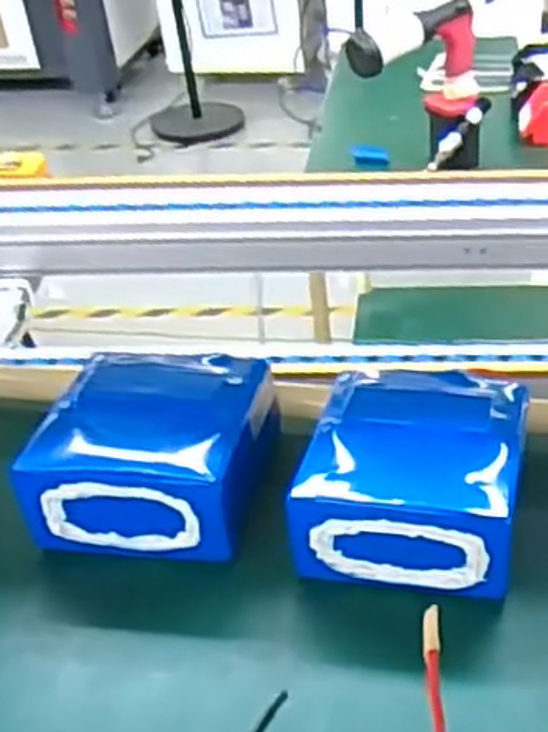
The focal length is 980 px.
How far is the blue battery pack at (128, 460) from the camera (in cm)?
71.5
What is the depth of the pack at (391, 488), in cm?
68.1
